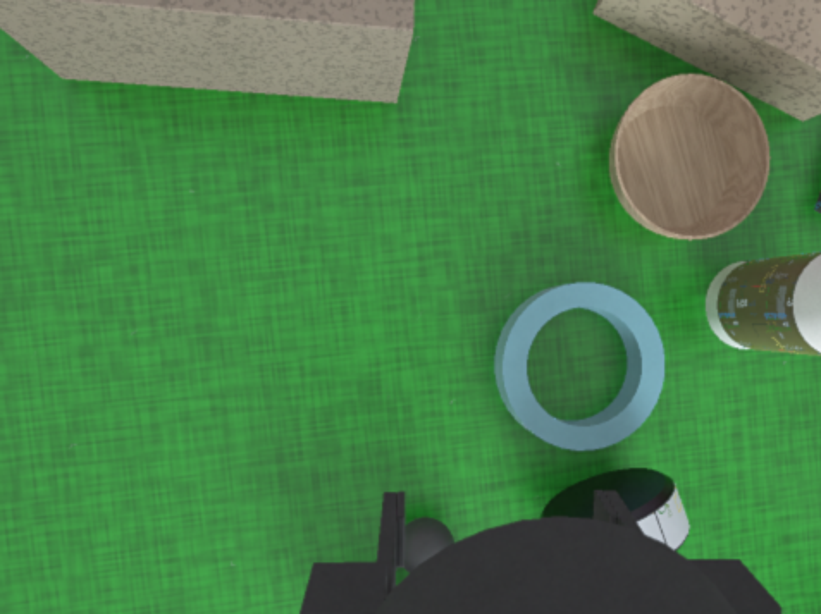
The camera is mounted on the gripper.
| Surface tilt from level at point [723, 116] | 69° |
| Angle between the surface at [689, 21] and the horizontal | 90° |
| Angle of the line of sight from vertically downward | 5° |
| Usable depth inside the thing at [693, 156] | 3.0cm |
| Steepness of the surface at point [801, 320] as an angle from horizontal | 90° |
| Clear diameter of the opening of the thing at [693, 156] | 9.8cm |
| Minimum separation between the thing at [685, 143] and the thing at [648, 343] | 4.3cm |
